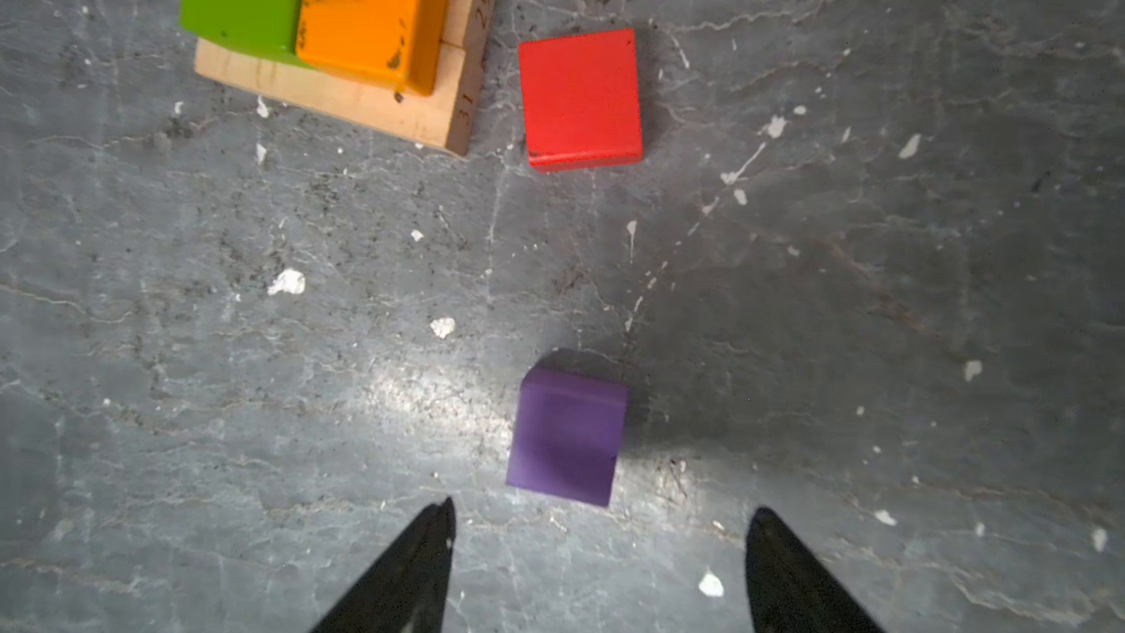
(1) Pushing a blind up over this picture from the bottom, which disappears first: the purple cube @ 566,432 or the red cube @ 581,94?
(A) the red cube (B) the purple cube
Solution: B
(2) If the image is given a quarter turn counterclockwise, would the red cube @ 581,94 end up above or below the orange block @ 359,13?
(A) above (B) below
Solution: A
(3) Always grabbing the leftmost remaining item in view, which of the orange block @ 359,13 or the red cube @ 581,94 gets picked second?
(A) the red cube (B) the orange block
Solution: A
